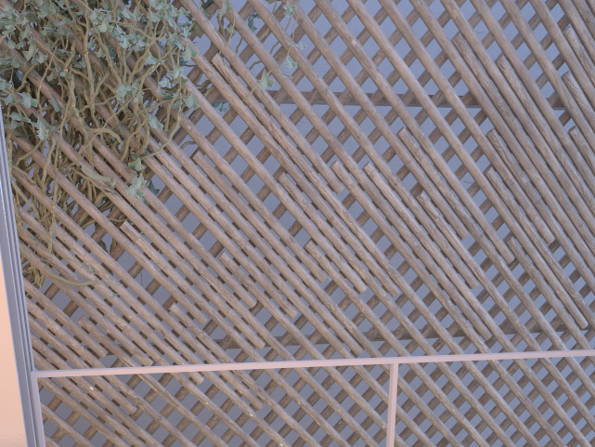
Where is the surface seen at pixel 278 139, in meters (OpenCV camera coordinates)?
(-0.07, -0.24, 2.81)

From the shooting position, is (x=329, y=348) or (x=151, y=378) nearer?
(x=151, y=378)

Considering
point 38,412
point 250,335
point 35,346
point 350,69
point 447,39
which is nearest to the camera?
point 38,412

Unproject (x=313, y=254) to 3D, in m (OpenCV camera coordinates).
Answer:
(0.05, 0.10, 2.85)

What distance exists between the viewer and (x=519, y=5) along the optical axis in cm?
313

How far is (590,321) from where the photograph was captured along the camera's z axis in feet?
10.5

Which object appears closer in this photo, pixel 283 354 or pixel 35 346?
pixel 35 346

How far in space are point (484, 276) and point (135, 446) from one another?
1.43 metres

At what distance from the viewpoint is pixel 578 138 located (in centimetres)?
314

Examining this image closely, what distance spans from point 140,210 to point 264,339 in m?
0.62

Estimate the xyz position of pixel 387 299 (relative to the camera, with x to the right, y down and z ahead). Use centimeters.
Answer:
(33, 26, 293)

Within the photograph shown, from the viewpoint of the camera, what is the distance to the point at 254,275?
2.78m

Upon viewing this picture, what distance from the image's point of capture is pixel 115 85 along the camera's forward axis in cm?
266

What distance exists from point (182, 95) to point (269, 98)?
28 cm

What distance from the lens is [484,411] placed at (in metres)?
3.06

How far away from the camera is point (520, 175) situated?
3.08 metres

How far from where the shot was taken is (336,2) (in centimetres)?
422

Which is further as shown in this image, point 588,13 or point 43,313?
point 588,13

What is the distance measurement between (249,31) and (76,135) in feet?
2.02

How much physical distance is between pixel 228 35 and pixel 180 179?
1.47 feet

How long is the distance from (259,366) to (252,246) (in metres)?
1.58

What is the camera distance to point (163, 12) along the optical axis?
268 cm

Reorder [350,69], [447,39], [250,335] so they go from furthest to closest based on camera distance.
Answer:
[350,69] → [447,39] → [250,335]
